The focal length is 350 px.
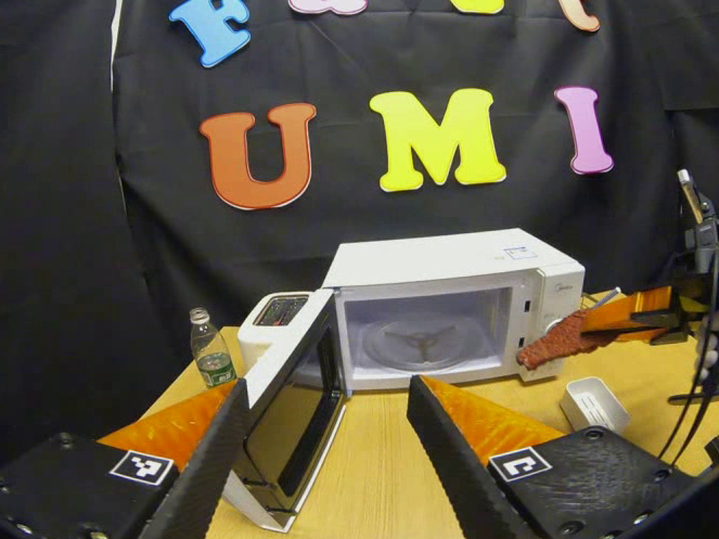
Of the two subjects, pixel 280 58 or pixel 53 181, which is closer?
pixel 53 181

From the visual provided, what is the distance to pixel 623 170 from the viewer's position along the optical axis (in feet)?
2.56

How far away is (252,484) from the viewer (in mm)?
251

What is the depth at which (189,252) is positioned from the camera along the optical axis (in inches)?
32.41

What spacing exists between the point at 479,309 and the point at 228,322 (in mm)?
657

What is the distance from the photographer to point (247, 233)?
83.5cm

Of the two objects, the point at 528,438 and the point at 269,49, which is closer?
the point at 528,438

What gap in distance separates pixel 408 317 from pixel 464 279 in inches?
10.53

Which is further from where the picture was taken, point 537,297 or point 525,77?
point 525,77

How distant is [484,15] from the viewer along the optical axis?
693 millimetres

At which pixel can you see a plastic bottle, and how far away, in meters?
[210, 350], 0.484 meters

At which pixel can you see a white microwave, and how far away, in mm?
(452, 268), 497 mm

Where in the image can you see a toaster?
(279, 319)

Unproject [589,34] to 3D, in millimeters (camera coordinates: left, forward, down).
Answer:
(-758, 656, -790)

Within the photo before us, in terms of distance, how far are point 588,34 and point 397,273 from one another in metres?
1.07

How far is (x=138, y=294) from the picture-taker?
774mm

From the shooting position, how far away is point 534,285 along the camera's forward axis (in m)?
0.47

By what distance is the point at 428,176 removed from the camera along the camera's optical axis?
0.84 meters

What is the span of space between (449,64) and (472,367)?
82.5 cm

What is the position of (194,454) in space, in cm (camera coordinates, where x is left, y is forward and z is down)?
(4.6, 8.0, 6.4)
